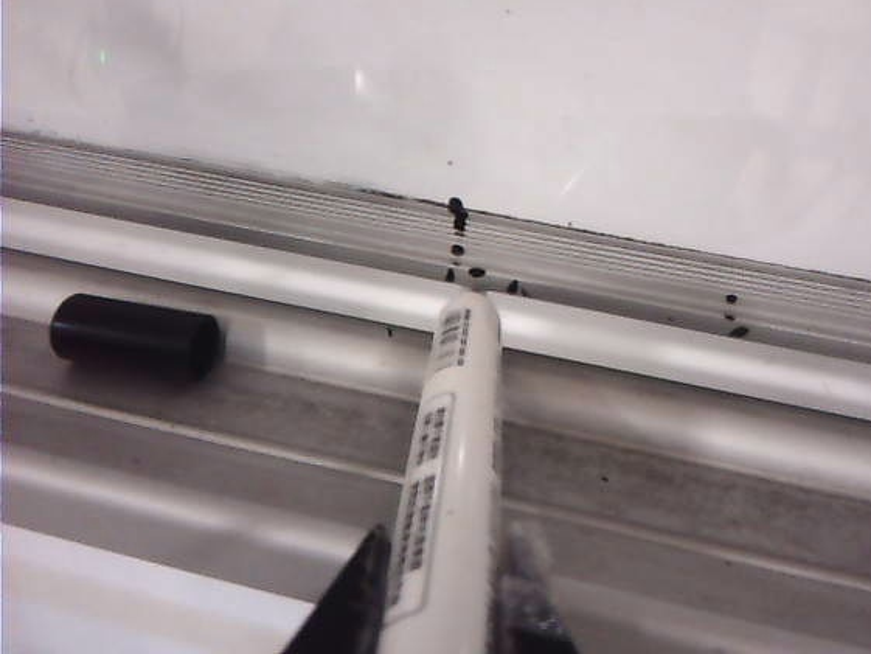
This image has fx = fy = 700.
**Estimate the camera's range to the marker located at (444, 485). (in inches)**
Approximately 4.1 inches.

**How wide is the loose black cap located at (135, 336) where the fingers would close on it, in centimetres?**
Approximately 1.5 centimetres.

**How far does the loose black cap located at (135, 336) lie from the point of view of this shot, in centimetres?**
Approximately 15.5 centimetres.

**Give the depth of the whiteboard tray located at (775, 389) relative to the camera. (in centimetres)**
Approximately 16.1 centimetres.

